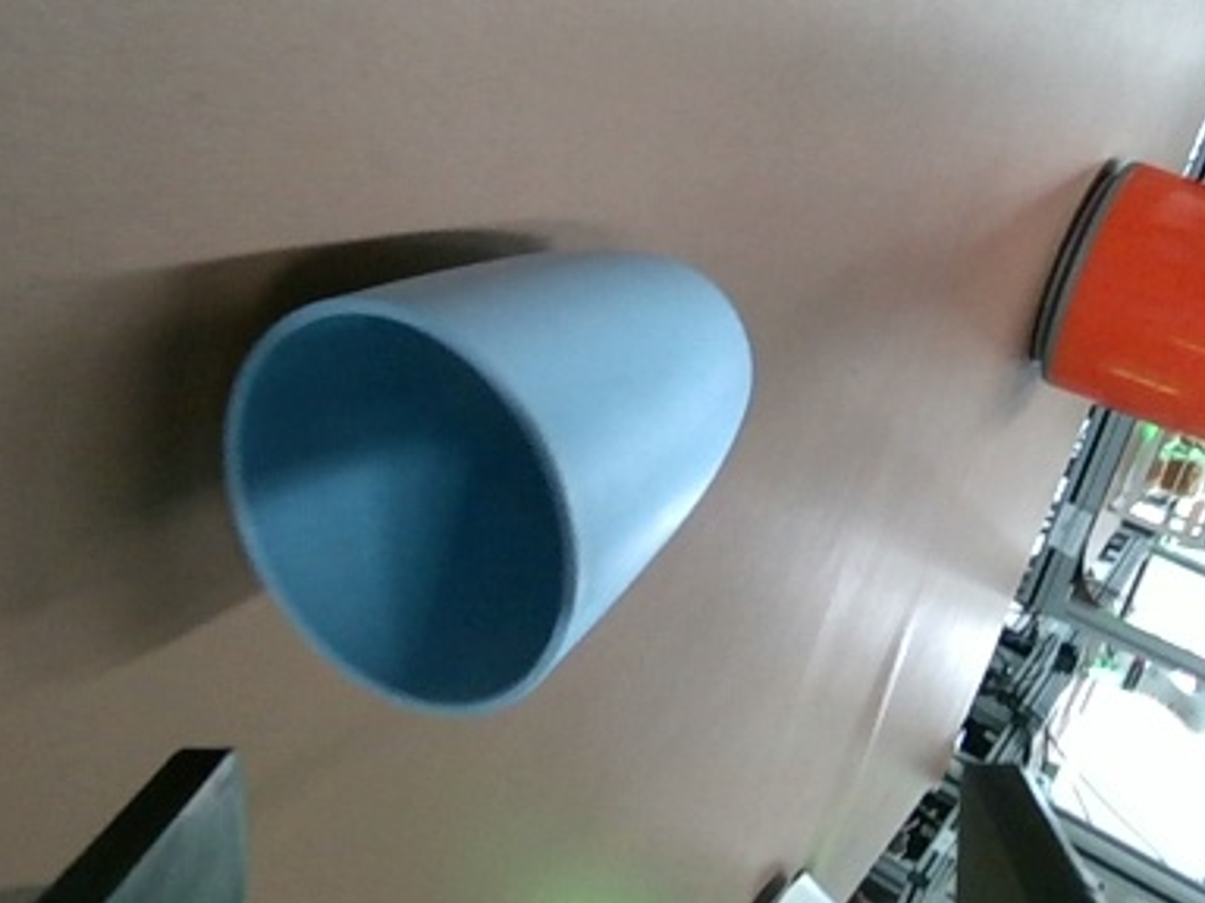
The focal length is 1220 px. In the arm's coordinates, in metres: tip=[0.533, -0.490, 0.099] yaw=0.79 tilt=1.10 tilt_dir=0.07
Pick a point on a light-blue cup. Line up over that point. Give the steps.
Light-blue cup: pixel (469, 449)
Spot straight below the gripper: (104, 513)
Offset right in the image ≈ 0.071 m
Offset up in the image ≈ -0.036 m (measured in the arm's xy plane; from this camera angle, the point appears above the landing spot)
Image right, in the arm's axes = (cos(yaw), sin(yaw)) = (cos(0.79), sin(0.79)) = (0.704, 0.710)
Image up, in the arm's axes = (-sin(yaw), cos(yaw)) = (-0.710, 0.704)
Move = offset right × image right + offset up × image up = 0.071 × (0.704, 0.710) + (-0.036) × (-0.710, 0.704) = (0.076, 0.025) m
New position = tip + move = (0.533, -0.490) + (0.076, 0.025) = (0.609, -0.465) m
Length of the move = √(0.076² + 0.025²) = 0.080 m
Lined up before the move (within 0.02 m)? 0.080 ≥ 0.02, so no
